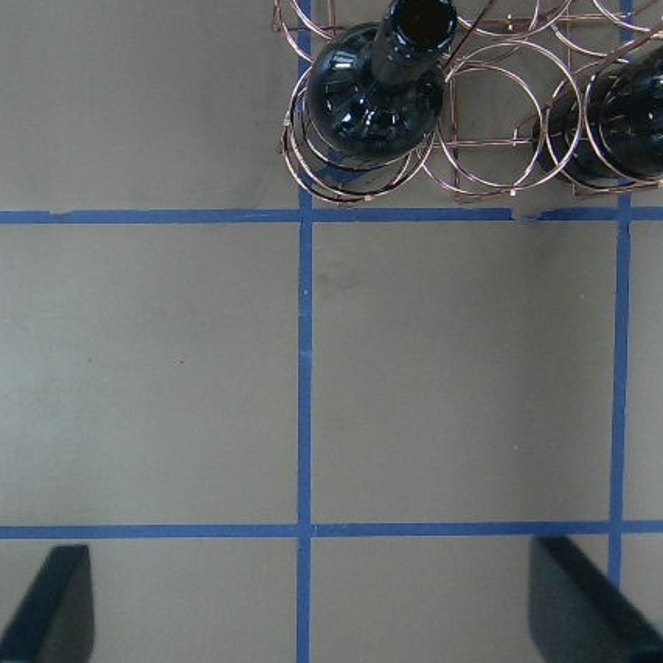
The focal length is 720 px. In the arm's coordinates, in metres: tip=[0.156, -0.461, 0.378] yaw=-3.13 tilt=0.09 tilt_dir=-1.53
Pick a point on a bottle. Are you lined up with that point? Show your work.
Bottle: pixel (374, 81)
Spot straight below the gripper: (271, 370)
Gap right in the image ≈ 0.048 m
Gap up in the image ≈ 0.157 m
Image right, in the arm's axes = (cos(yaw), sin(yaw)) = (cos(-3.13), sin(-3.13)) = (-1.000, -0.012)
Image up, in the arm's axes = (-sin(yaw), cos(yaw)) = (0.012, -1.000)
Move = gap right × image right + gap up × image up = 0.048 × (-1.000, -0.012) + 0.157 × (0.012, -1.000) = (-0.046, -0.158) m
Goal = tip + move = (0.156, -0.461) + (-0.046, -0.158) = (0.110, -0.619) m
Length of the move = √((-0.046)² + (-0.158)²) = 0.165 m
Lined up (within 0.02 m)? 0.165 ≥ 0.02, so no
